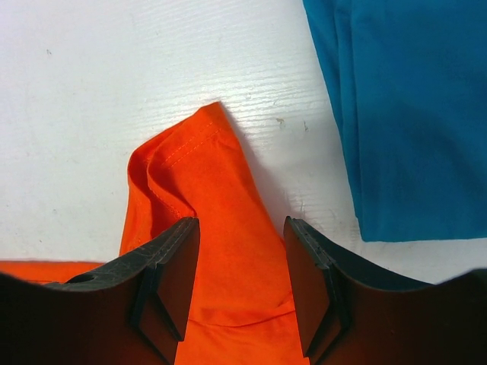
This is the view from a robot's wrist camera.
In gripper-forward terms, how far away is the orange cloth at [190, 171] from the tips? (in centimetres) 5.8 centimetres
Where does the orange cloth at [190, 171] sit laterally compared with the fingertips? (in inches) 1.3 inches to the left
